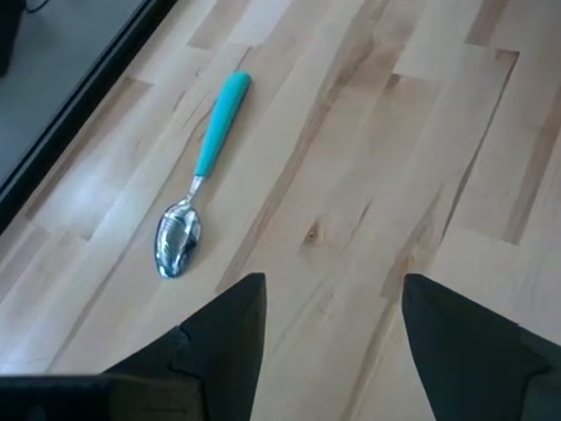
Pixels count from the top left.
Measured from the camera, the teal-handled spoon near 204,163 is 34.7 centimetres away.
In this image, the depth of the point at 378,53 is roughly 35.3 centimetres.
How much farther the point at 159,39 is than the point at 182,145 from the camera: 7.5 centimetres.
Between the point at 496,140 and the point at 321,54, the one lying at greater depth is the point at 321,54.
